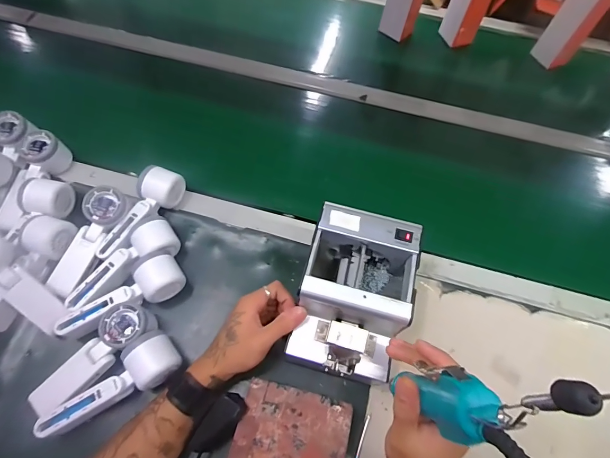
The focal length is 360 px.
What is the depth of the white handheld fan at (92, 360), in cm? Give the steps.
Opposite edges: (31, 405), (144, 309)
Real span ~ 19.3 cm
Apparent span = sqrt((144 - 31)**2 + (405 - 309)**2) = 148 px
Distance from the camera = focal length * real span / apparent span = 360 * 19.3 / 148 = 46.9 cm
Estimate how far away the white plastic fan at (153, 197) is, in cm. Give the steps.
Opposite edges: (156, 165), (103, 259)
Real span ~ 16.5 cm
Apparent span = sqrt((156 - 103)**2 + (259 - 165)**2) = 108 px
Distance from the camera = focal length * real span / apparent span = 360 * 16.5 / 108 = 55.0 cm
